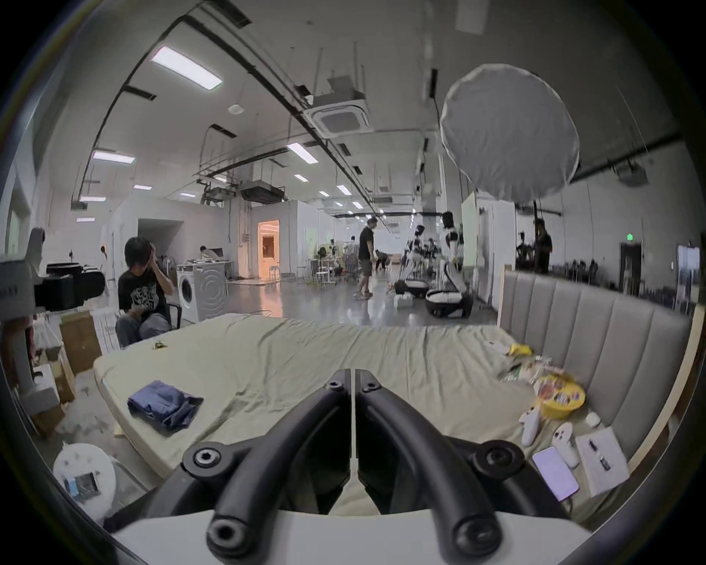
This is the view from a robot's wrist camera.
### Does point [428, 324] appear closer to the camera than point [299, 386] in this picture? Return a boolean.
false

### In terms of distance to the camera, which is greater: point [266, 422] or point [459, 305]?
point [459, 305]

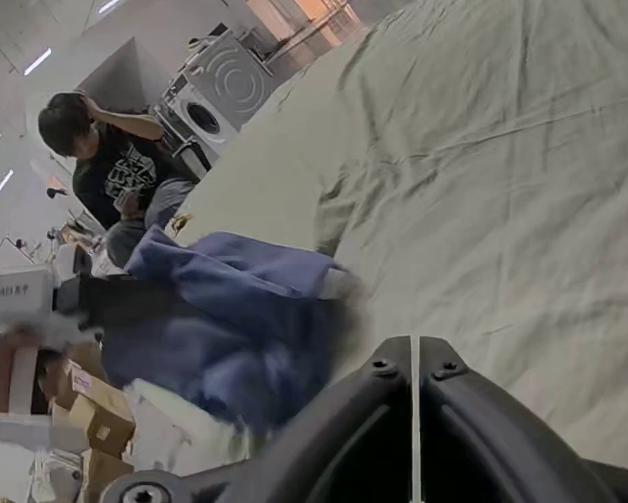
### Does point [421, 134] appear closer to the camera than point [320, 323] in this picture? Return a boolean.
false

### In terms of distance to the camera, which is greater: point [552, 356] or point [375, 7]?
point [375, 7]

